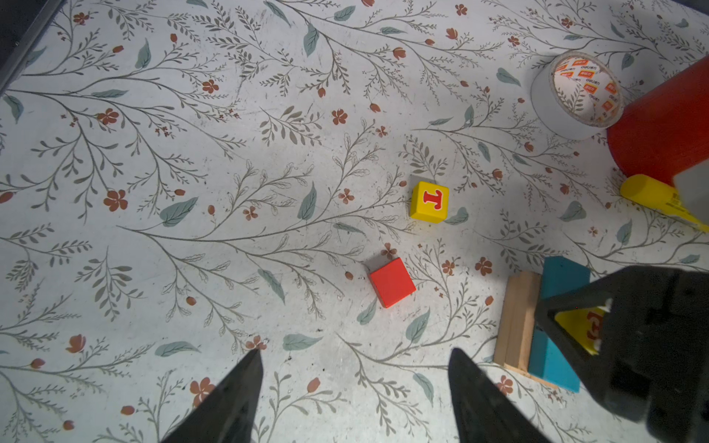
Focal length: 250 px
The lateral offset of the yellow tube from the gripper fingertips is thirty centimetres to the right.
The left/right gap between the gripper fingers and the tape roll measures twenty-seven centimetres to the right.
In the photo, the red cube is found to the right of the gripper.
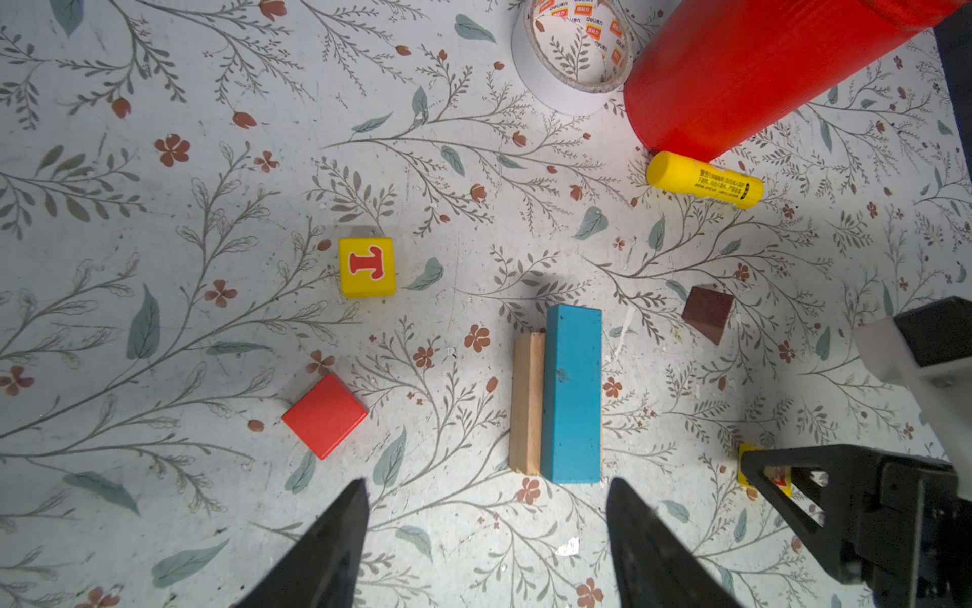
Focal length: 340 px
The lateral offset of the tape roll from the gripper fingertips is seven centimetres to the right.
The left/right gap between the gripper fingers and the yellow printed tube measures fifteen centimetres to the right.
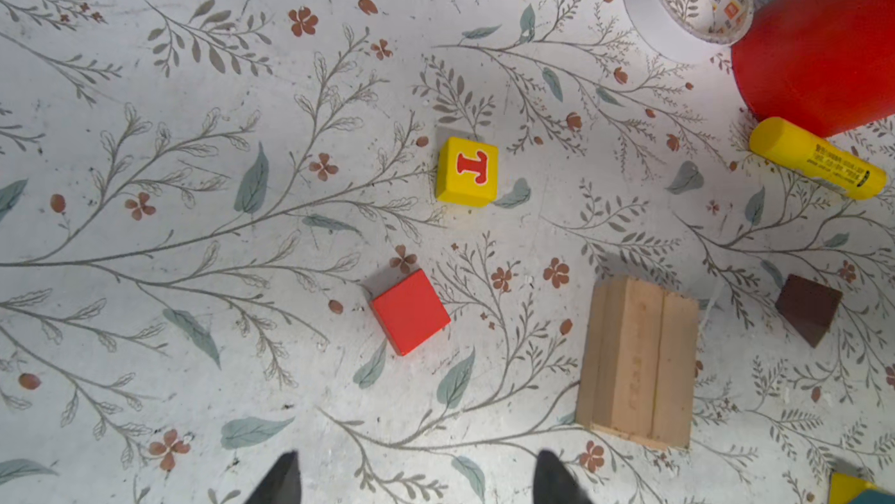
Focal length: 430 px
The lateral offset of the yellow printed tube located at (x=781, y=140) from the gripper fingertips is twenty-five centimetres to the right.
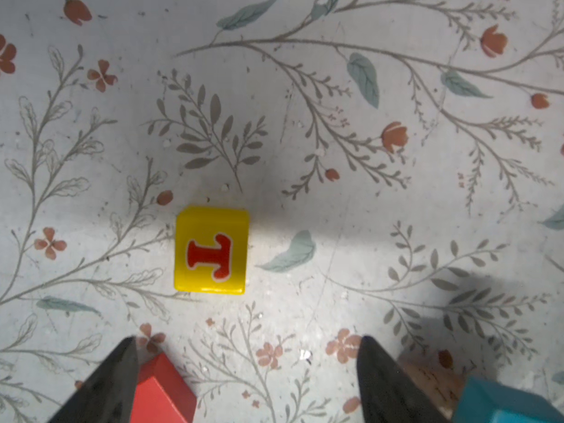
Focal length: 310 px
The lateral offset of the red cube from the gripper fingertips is three centimetres to the left.
